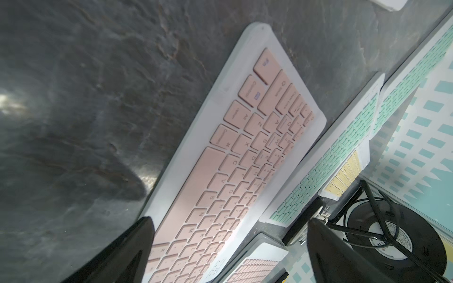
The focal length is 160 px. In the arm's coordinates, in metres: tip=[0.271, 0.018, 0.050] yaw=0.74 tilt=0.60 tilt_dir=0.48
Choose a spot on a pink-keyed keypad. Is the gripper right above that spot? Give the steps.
Pink-keyed keypad: pixel (268, 116)
Spot straight below the gripper: (203, 186)
Gap right in the picture ≈ 0.059 m
Gap up in the picture ≈ 0.038 m
Picture right, in the arm's axes = (cos(yaw), sin(yaw)) = (cos(0.74), sin(0.74)) = (0.738, 0.674)
Picture up, in the arm's axes = (-sin(yaw), cos(yaw)) = (-0.674, 0.738)
Move = gap right * picture right + gap up * picture up = 0.059 * (0.738, 0.674) + 0.038 * (-0.674, 0.738) = (0.018, 0.068) m
Goal = tip + move = (0.271, 0.018) + (0.018, 0.068) = (0.289, 0.086) m
Length of the move = sqrt(0.018^2 + 0.068^2) = 0.070 m
Lined up (within 0.02 m)? 0.070 >= 0.02, so no
